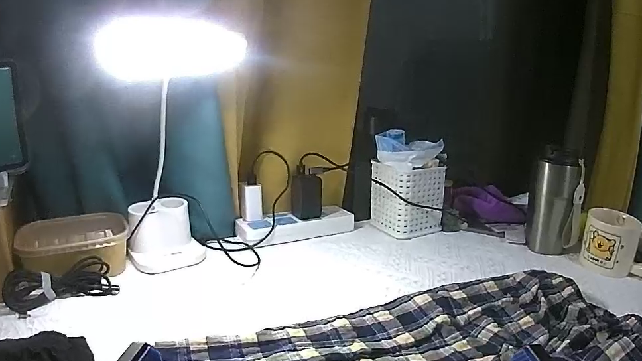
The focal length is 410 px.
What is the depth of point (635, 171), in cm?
81.4
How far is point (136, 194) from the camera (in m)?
0.536
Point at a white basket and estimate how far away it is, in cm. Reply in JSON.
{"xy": [397, 218], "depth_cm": 63.8}
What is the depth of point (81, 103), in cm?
44.0
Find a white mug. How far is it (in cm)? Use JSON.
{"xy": [611, 233], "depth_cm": 49.2}
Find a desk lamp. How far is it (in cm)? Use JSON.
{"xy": [132, 47], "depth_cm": 34.1}
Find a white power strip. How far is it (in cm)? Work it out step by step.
Position in the image: (334, 221)
Edges: (236, 234), (353, 218)
Apparent size = sqrt((353 - 236)**2 + (234 - 218)**2) = 118 px
Physical size ~ 19.1 cm
Distance = focal length * physical size / apparent size = 410 * 19.1 / 118 = 66.4 cm
